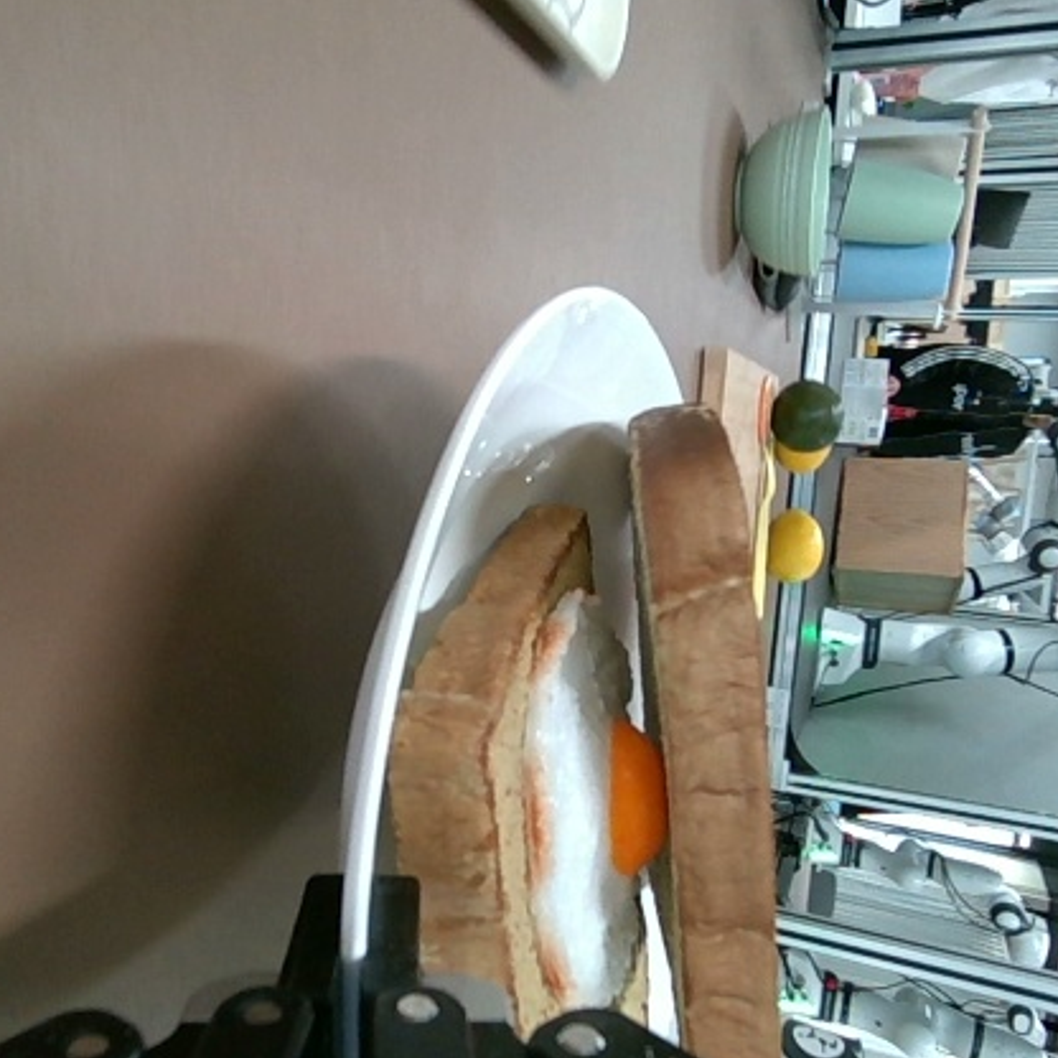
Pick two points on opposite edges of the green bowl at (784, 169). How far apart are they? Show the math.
Actual size ≈ 10.0 cm
Opposite edges: (776, 269), (787, 121)
Size in the image = √((787 - 776)² + (269 - 121)²) = 148 px
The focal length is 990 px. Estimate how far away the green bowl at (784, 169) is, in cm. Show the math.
Depth = focal length · actual size / size in the image = 990 · 10.0 / 148 = 66.9 cm
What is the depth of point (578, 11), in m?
0.339
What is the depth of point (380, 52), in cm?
23.5
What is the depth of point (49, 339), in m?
0.153
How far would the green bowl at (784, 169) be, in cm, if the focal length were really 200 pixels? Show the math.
Depth = focal length · actual size / size in the image = 200 · 10.0 / 148 = 13.5 cm
